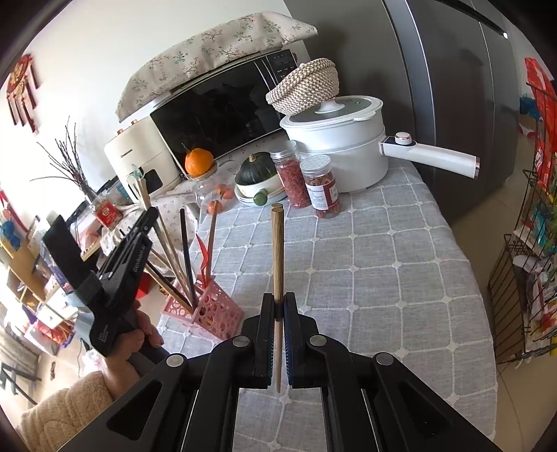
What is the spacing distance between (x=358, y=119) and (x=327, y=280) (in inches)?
11.16

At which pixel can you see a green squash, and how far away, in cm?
(256, 170), 49.5 cm

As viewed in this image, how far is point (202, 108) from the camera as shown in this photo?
489 millimetres

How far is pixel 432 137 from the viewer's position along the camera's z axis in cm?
37.2

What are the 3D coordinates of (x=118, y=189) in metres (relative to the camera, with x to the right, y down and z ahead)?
(-0.650, -0.222, 0.666)

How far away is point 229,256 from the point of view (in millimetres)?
457

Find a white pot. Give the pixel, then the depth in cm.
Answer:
(341, 150), 36.8 cm

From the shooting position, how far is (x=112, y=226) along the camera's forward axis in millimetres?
668

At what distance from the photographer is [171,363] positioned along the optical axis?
0.061 metres

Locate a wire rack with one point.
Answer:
[522,243]

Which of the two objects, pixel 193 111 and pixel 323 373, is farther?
pixel 193 111

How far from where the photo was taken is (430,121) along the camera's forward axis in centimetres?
35.1

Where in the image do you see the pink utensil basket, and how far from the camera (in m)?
(209, 309), 0.283 m

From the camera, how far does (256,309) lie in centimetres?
34.5

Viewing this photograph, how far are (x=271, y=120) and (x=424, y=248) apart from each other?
0.541 metres

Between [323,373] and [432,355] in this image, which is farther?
[432,355]

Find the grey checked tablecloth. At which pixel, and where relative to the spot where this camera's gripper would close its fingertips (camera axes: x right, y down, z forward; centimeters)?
(383,271), offset (16.0, 0.6, 17.6)

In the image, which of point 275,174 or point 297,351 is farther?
point 275,174

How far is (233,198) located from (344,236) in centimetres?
37.2

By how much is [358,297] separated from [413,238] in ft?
0.481

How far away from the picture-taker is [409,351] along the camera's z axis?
0.210m

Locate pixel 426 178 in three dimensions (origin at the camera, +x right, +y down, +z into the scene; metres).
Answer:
(0.404, -0.182, 0.470)
